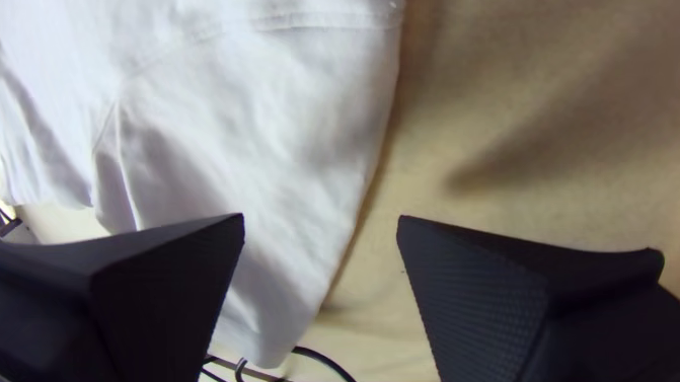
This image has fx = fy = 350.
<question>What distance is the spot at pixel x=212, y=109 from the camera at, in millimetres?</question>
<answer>That's 133 mm.</answer>
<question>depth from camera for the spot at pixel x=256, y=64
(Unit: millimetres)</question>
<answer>Somewhere near 115 mm.</answer>
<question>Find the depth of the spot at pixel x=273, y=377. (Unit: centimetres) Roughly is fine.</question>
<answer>Somewhere near 27 cm.</answer>
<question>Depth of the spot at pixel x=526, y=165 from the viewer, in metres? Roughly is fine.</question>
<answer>The depth is 0.11 m.</answer>
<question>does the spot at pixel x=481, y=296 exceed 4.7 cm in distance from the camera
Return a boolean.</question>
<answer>True</answer>
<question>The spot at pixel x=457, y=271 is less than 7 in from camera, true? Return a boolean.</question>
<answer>True</answer>
